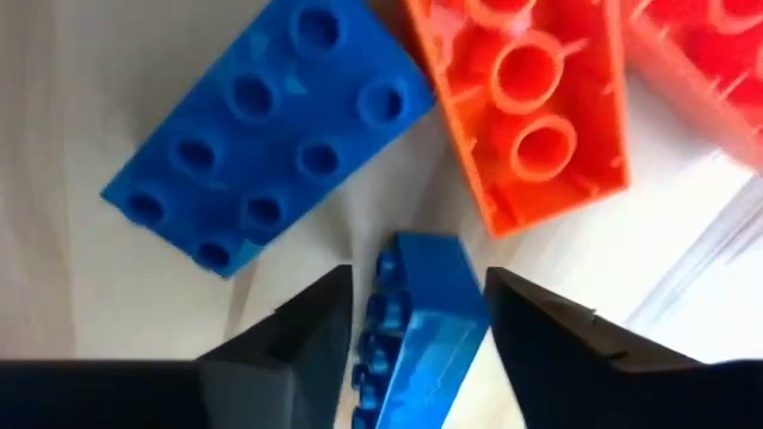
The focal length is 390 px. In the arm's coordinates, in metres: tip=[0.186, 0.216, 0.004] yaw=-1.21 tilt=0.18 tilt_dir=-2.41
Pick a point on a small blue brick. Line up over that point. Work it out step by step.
Small blue brick: at (416, 322)
Going straight down, the gripper lands at: (421, 282)
Error right in the image: about -0.005 m
Error up in the image: about 0.009 m, ignoring height (the point only appears below the landing spot because of the viewpoint)
Image right, in the arm's axes = (cos(yaw), sin(yaw)) = (cos(-1.21), sin(-1.21)) = (0.353, -0.936)
Image up, in the arm's axes = (-sin(yaw), cos(yaw)) = (0.936, 0.353)
Move = error right * image right + error up * image up = -0.005 * (0.353, -0.936) + 0.009 * (0.936, 0.353) = (0.007, 0.008) m
Goal = tip + move = (0.186, 0.216) + (0.007, 0.008) = (0.193, 0.224) m
Distance to move = sqrt(0.007^2 + 0.008^2) = 0.011 m
Lined up to begin with (within 0.02 m)? 0.011 < 0.02, so yes
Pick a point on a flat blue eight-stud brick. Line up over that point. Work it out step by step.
Flat blue eight-stud brick: at (268, 131)
Going straight down, the gripper lands at: (421, 282)
Error right in the image: about -0.031 m
Error up in the image: about 0.050 m
Image right, in the arm's axes = (cos(yaw), sin(yaw)) = (cos(-1.21), sin(-1.21)) = (0.353, -0.936)
Image up, in the arm's axes = (-sin(yaw), cos(yaw)) = (0.936, 0.353)
Move = error right * image right + error up * image up = -0.031 * (0.353, -0.936) + 0.050 * (0.936, 0.353) = (0.036, 0.047) m
Goal = tip + move = (0.186, 0.216) + (0.036, 0.047) = (0.222, 0.263) m
Distance to move = sqrt(0.036^2 + 0.047^2) = 0.059 m
Lined up to begin with (within 0.02 m)? 0.059 >= 0.02, so no
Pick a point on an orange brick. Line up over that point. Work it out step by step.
Orange brick: at (523, 107)
Going straight down, the gripper lands at: (421, 282)
Error right in the image: about 0.013 m
Error up in the image: about 0.053 m
Image right, in the arm's axes = (cos(yaw), sin(yaw)) = (cos(-1.21), sin(-1.21)) = (0.353, -0.936)
Image up, in the arm's axes = (-sin(yaw), cos(yaw)) = (0.936, 0.353)
Move = error right * image right + error up * image up = 0.013 * (0.353, -0.936) + 0.053 * (0.936, 0.353) = (0.054, 0.007) m
Goal = tip + move = (0.186, 0.216) + (0.054, 0.007) = (0.240, 0.223) m
Distance to move = sqrt(0.054^2 + 0.007^2) = 0.054 m
Lined up to begin with (within 0.02 m)? 0.054 >= 0.02, so no
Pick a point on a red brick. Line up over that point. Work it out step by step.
Red brick: at (703, 60)
Going straight down, the gripper lands at: (421, 282)
Error right in the image: about 0.047 m
Error up in the image: about 0.060 m
Image right, in the arm's axes = (cos(yaw), sin(yaw)) = (cos(-1.21), sin(-1.21)) = (0.353, -0.936)
Image up, in the arm's axes = (-sin(yaw), cos(yaw)) = (0.936, 0.353)
Move = error right * image right + error up * image up = 0.047 * (0.353, -0.936) + 0.060 * (0.936, 0.353) = (0.073, -0.023) m
Goal = tip + move = (0.186, 0.216) + (0.073, -0.023) = (0.259, 0.193) m
Distance to move = sqrt(0.073^2 + (-0.023)^2) = 0.077 m
Lined up to begin with (within 0.02 m)? 0.077 >= 0.02, so no
